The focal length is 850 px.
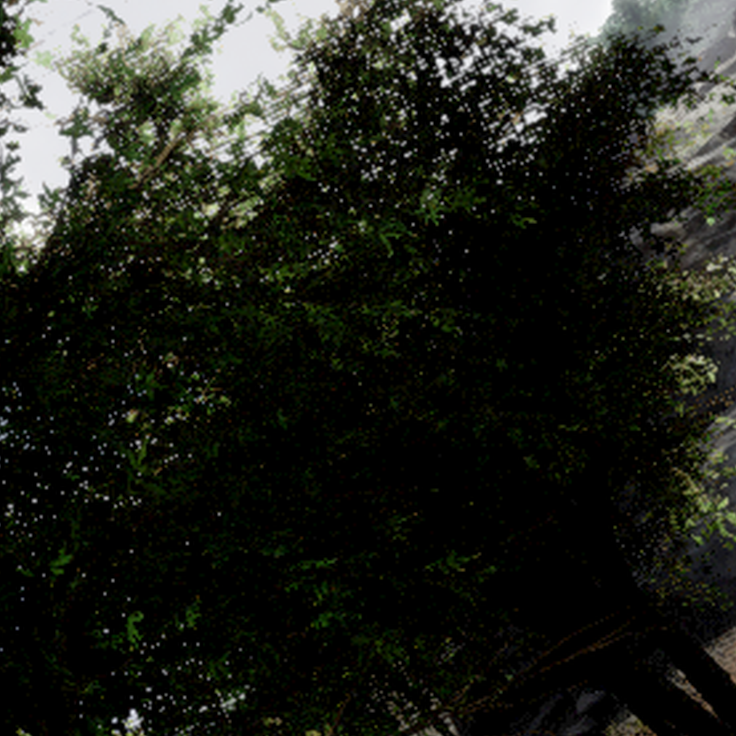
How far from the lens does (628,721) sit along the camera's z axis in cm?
2028

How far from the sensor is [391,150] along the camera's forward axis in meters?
9.21

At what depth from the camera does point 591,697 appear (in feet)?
75.6

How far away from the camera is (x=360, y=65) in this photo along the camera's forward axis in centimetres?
921
